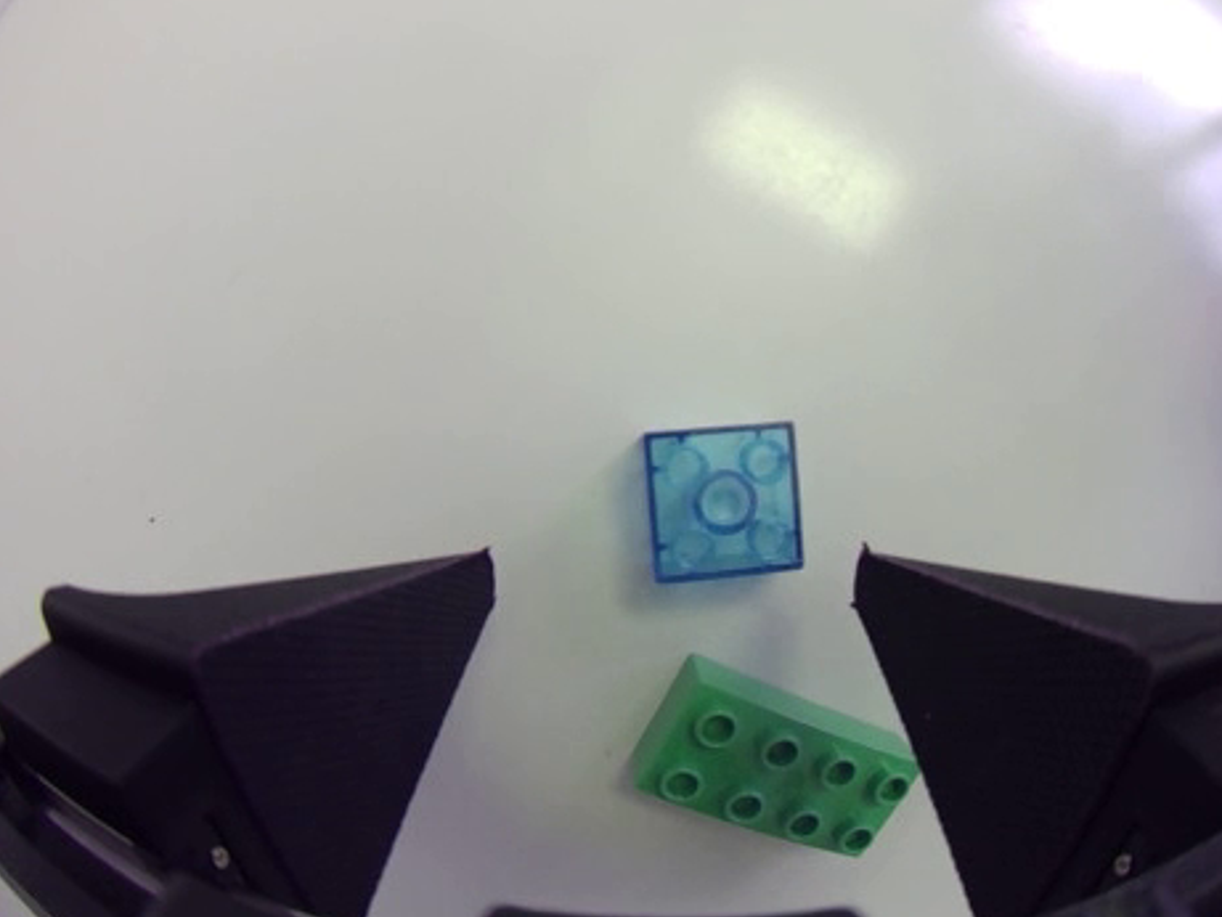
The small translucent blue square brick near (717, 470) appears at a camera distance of 5 in.
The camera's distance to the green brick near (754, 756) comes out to 5 in.
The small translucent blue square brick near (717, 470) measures 1 in across.
